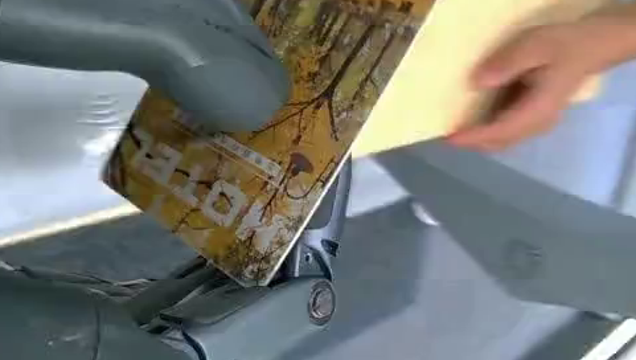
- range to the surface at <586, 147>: 2.604 m
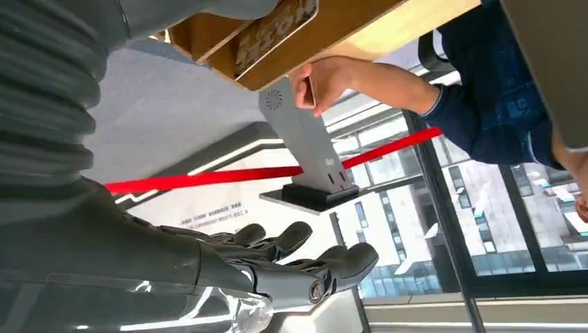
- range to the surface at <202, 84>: 2.112 m
